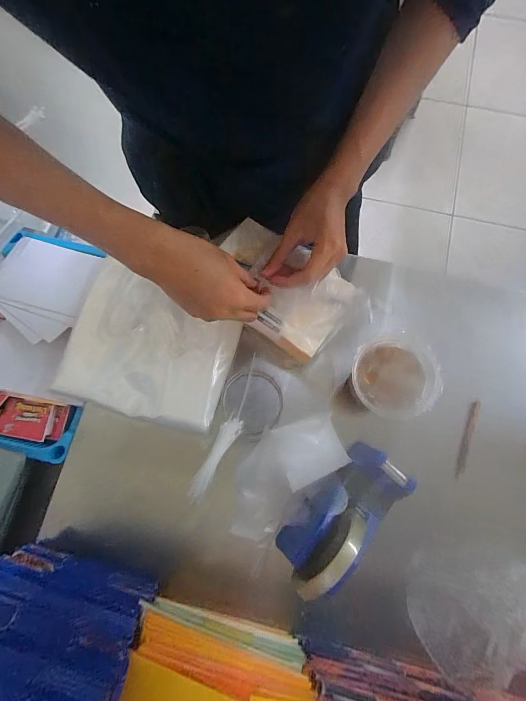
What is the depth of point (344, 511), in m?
0.32
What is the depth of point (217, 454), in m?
0.41
